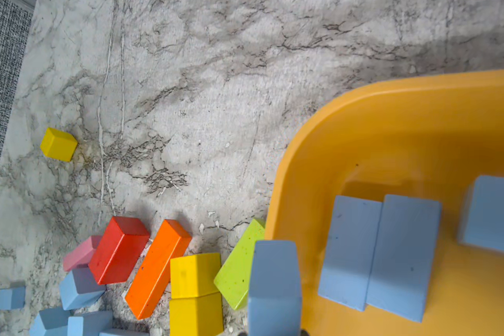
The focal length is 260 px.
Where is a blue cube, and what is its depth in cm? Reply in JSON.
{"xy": [80, 291], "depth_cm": 28.2}
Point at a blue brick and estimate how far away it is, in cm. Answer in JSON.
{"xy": [409, 222], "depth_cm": 14.3}
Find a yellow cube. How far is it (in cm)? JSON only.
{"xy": [60, 142], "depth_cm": 36.9}
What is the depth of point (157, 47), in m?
0.32
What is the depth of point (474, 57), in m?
0.16
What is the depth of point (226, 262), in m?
0.21
